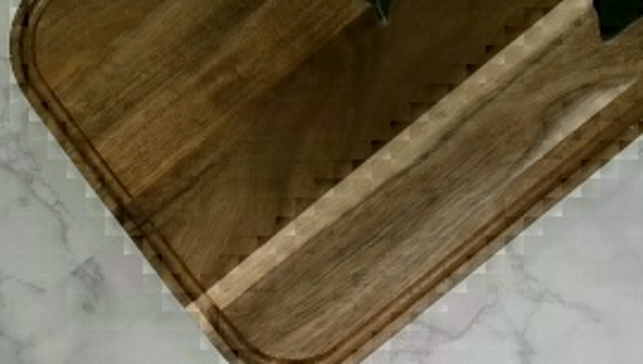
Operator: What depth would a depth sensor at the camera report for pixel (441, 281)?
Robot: The z-distance from the camera to pixel (441, 281) is 42.9 centimetres.
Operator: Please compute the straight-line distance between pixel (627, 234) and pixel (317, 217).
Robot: The actual distance between pixel (627, 234) and pixel (317, 217) is close to 18.4 centimetres.
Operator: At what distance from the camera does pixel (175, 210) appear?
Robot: Looking through the camera, pixel (175, 210) is about 45.1 centimetres away.
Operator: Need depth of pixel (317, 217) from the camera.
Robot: Along the camera's viewing axis, pixel (317, 217) is 43.8 centimetres out.
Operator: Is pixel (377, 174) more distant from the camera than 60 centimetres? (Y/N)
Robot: N
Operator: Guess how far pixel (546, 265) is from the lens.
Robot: In this image, the depth of pixel (546, 265) is roughly 43.5 centimetres.
